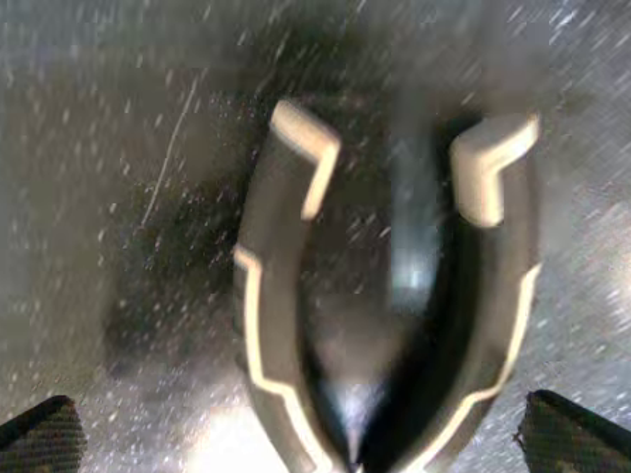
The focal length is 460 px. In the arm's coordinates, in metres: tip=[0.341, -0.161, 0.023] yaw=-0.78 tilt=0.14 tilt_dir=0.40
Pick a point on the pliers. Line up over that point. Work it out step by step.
Pliers: pixel (274, 325)
Where the gripper would land: (292, 405)
Gap right in the image: about -0.003 m
Gap up in the image: about 0.021 m
Image right, in the arm's axes = (cos(yaw), sin(yaw)) = (cos(-0.78), sin(-0.78)) = (0.711, -0.703)
Image up, in the arm's axes = (-sin(yaw), cos(yaw)) = (0.703, 0.711)
Move = gap right * image right + gap up * image up = -0.003 * (0.711, -0.703) + 0.021 * (0.703, 0.711) = (0.013, 0.017) m
New position = tip + move = (0.341, -0.161) + (0.013, 0.017) = (0.354, -0.144) m
Length of the move = sqrt(0.013^2 + 0.017^2) = 0.021 m
Already lined up (within 0.02 m)? 0.021 >= 0.02, so no
